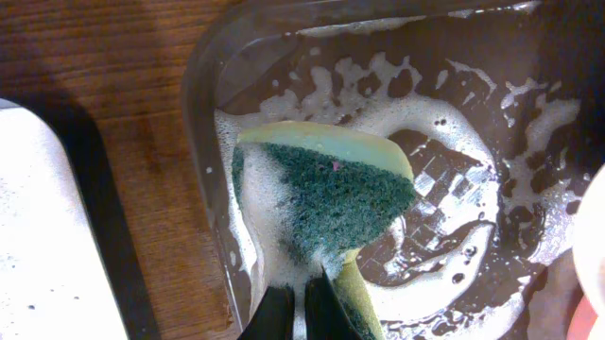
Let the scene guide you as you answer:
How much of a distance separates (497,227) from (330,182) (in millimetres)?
175

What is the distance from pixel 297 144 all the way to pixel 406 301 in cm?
17.9

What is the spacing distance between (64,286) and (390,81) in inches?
8.54

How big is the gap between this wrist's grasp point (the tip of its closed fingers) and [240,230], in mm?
90

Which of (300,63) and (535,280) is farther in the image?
(535,280)

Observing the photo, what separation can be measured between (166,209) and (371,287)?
5.43 inches

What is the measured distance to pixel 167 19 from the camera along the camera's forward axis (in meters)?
0.144

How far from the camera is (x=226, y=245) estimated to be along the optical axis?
17.9cm

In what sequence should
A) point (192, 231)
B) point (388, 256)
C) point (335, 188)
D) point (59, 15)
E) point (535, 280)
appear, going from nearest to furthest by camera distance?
point (335, 188) < point (59, 15) < point (192, 231) < point (388, 256) < point (535, 280)

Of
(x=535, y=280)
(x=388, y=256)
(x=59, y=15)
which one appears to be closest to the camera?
(x=59, y=15)

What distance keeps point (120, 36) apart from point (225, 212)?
101mm

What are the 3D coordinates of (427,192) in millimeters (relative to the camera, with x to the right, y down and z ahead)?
(76, 13, 187)

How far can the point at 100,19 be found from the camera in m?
0.141

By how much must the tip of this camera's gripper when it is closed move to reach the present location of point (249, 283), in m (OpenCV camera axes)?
(-0.032, 0.036, 0.094)

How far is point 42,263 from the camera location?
0.169m

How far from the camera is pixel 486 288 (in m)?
0.217

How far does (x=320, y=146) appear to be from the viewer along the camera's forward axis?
0.269 feet

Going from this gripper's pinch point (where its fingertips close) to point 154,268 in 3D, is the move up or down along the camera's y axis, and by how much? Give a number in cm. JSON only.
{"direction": "down", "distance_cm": 2.4}

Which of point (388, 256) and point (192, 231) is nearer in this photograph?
point (192, 231)

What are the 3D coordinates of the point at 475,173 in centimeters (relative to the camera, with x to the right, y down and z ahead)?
(10.6, 0.1, 18.7)

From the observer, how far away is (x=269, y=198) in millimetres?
80

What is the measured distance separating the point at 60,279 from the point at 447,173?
0.233 m

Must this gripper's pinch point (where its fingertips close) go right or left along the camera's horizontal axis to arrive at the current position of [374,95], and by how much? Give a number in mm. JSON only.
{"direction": "right", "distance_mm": 40}

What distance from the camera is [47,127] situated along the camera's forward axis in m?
0.148

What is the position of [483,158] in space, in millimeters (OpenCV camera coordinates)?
(109, -8, 184)

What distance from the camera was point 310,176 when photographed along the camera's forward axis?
79 mm

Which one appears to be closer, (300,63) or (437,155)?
(300,63)
